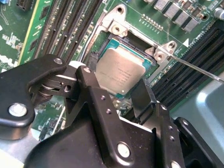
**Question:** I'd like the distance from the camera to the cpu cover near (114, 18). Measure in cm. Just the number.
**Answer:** 12.6

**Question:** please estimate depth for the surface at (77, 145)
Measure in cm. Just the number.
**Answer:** 6.1

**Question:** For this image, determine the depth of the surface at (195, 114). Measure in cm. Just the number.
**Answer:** 16.7

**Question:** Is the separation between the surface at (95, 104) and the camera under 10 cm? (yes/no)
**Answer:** Yes.

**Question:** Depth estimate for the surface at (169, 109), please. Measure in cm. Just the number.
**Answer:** 18.7

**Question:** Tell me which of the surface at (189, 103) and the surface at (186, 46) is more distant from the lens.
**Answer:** surface at (189, 103)

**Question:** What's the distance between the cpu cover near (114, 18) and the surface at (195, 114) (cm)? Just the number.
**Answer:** 12.8

